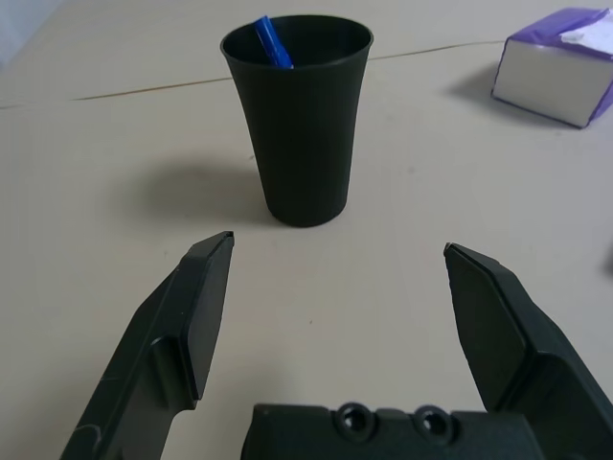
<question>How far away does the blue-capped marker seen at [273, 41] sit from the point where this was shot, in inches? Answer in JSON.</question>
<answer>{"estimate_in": 8.0}</answer>
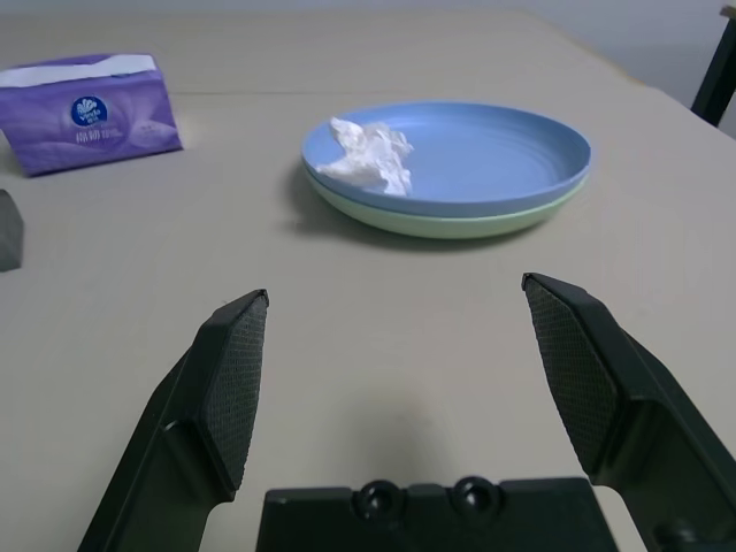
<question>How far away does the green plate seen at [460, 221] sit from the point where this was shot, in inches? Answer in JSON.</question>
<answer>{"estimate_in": 9.6}</answer>
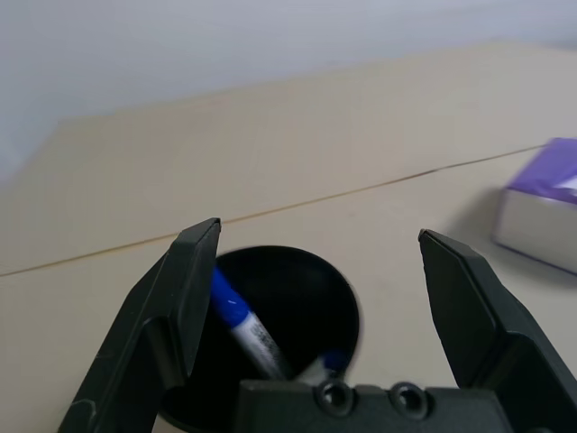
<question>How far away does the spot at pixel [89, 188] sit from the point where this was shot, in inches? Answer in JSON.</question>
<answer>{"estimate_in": 19.3}</answer>
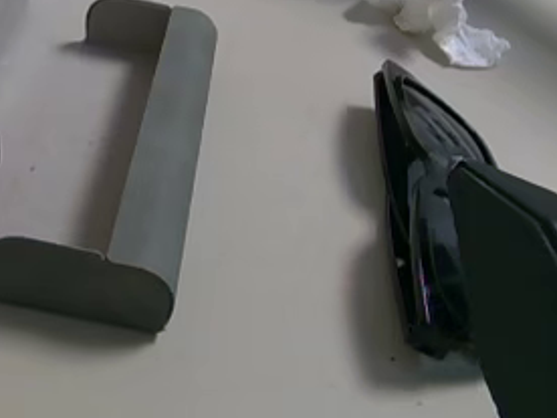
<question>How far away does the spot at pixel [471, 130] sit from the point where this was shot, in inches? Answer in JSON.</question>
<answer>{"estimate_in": 14.2}</answer>
